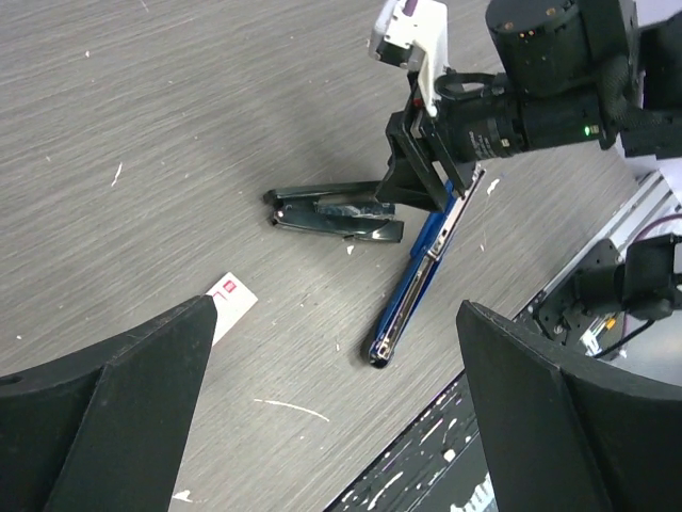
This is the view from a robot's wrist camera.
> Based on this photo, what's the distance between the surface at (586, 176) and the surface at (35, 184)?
70.9cm.
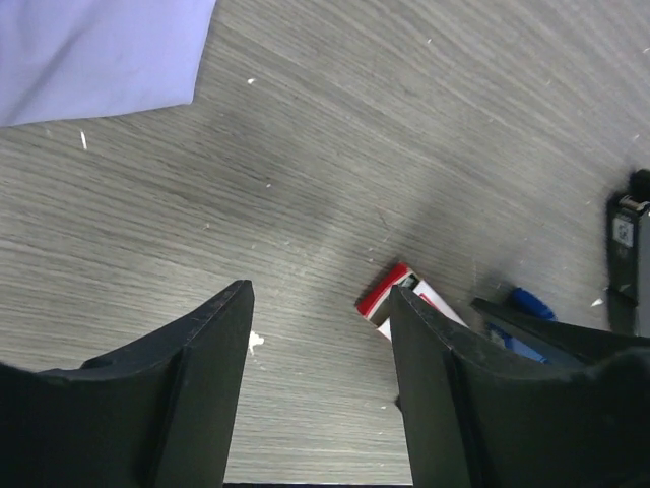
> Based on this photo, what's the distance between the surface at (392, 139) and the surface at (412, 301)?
10.6cm.
